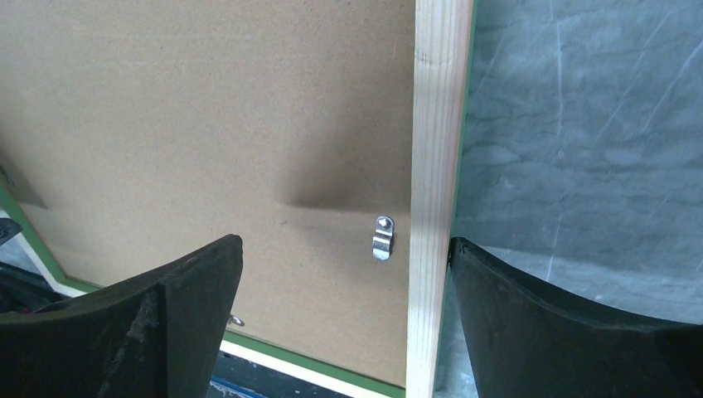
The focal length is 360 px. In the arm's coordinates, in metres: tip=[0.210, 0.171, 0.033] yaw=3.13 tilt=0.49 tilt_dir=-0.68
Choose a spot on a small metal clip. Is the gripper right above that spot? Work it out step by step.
Small metal clip: pixel (384, 221)
Spot straight below the gripper: (357, 222)
Offset right in the image ≈ 0.012 m
Offset up in the image ≈ 0.004 m
Image right, in the arm's axes = (cos(yaw), sin(yaw)) = (cos(3.13), sin(3.13)) = (-1.000, 0.012)
Image up, in the arm's axes = (-sin(yaw), cos(yaw)) = (-0.012, -1.000)
Move = offset right × image right + offset up × image up = 0.012 × (-1.000, 0.012) + 0.004 × (-0.012, -1.000) = (-0.012, -0.004) m
Goal = tip + move = (0.210, 0.171) + (-0.012, -0.004) = (0.198, 0.167) m
Distance to move = √((-0.012)² + (-0.004)²) = 0.013 m
Lined up (within 0.02 m)? 0.013 < 0.02, so yes
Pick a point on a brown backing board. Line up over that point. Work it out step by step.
Brown backing board: pixel (206, 119)
Spot straight below the gripper: (357, 222)
Offset right in the image ≈ -0.075 m
Offset up in the image ≈ 0.037 m
Image right, in the arm's axes = (cos(yaw), sin(yaw)) = (cos(3.13), sin(3.13)) = (-1.000, 0.012)
Image up, in the arm's axes = (-sin(yaw), cos(yaw)) = (-0.012, -1.000)
Move = offset right × image right + offset up × image up = -0.075 × (-1.000, 0.012) + 0.037 × (-0.012, -1.000) = (0.075, -0.038) m
Goal = tip + move = (0.210, 0.171) + (0.075, -0.038) = (0.285, 0.133) m
Distance to move = √(0.075² + (-0.038)²) = 0.084 m
Already lined up (within 0.02 m)? 0.084 ≥ 0.02, so no
